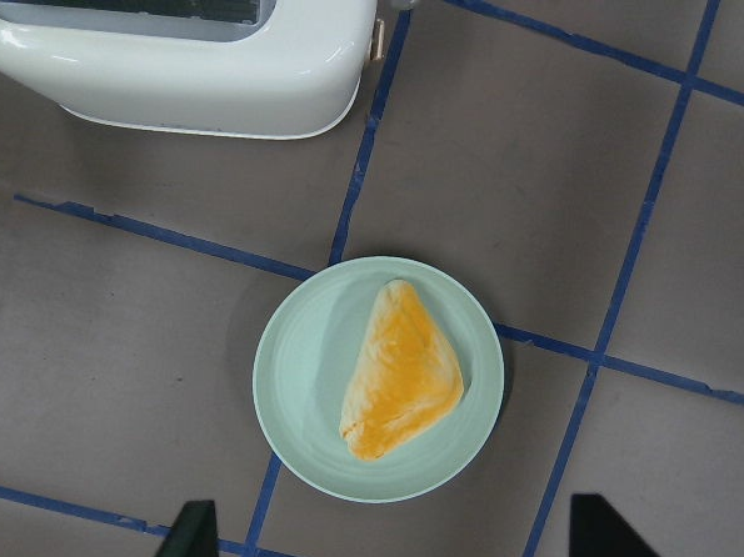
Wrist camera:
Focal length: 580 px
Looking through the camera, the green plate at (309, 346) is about 0.465 m away.
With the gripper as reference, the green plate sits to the left.
